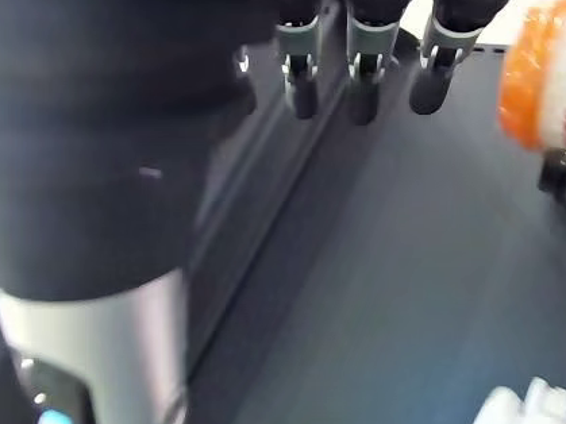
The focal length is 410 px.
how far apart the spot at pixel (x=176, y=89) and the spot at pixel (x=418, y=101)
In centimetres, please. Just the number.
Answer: 13.0
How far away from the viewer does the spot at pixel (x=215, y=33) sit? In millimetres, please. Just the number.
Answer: 49
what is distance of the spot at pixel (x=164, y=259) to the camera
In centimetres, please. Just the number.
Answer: 6.4
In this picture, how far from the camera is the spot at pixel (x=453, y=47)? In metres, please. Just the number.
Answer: 0.126
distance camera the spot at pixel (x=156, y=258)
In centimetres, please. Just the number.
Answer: 6.3
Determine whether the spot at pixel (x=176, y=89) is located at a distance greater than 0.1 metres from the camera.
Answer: no
